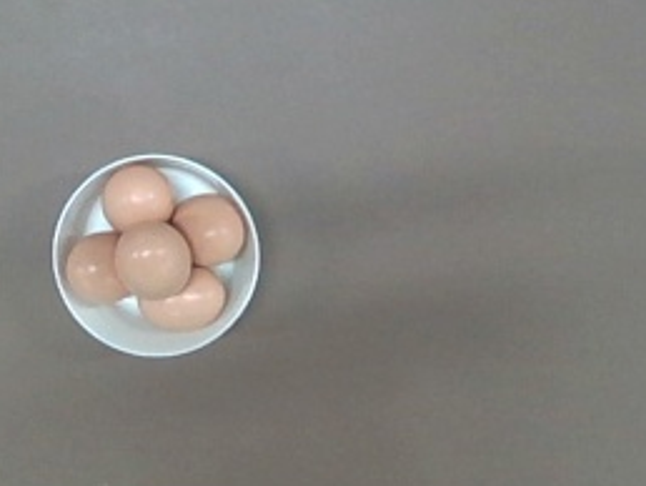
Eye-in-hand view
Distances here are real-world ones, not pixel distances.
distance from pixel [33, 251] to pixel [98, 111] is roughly 9.7 cm
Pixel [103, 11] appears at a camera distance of 56.8 cm.
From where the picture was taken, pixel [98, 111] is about 57.9 cm away.
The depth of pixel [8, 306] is 59.8 cm.
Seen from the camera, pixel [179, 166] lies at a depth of 56.4 cm.
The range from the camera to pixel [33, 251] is 59.3 cm.
